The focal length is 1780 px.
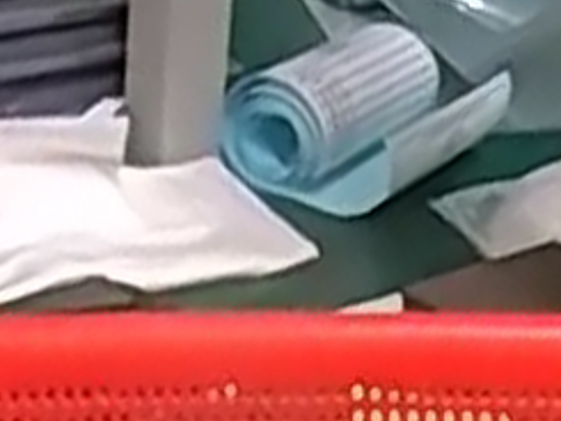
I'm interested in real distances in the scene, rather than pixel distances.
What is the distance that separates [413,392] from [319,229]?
28.3cm

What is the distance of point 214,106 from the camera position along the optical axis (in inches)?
29.40

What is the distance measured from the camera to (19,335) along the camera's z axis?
0.49 metres

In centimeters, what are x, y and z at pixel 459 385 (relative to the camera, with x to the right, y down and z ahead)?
(4.7, 4.6, 46.9)

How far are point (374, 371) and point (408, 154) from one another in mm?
282

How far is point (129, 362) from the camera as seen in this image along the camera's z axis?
48.1cm

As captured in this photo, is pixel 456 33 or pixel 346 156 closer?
pixel 346 156

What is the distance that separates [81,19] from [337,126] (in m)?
0.12

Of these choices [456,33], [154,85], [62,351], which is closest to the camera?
[62,351]

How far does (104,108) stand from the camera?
0.73 meters

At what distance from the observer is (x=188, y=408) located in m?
0.48

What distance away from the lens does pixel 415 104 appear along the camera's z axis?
0.78m

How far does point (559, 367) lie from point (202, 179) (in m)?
0.30

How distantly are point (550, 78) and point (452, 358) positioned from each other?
0.42 m

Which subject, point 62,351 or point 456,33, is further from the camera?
point 456,33

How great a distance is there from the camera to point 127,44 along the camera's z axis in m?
0.74

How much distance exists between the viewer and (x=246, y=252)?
2.275 feet

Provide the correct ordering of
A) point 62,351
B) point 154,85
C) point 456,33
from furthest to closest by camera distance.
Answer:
point 456,33 > point 154,85 > point 62,351

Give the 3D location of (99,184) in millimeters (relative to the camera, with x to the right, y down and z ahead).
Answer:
(-73, -10, 722)

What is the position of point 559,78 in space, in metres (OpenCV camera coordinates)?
(0.137, -0.064, 0.872)

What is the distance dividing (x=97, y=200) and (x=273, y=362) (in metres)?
0.26

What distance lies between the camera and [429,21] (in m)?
0.94
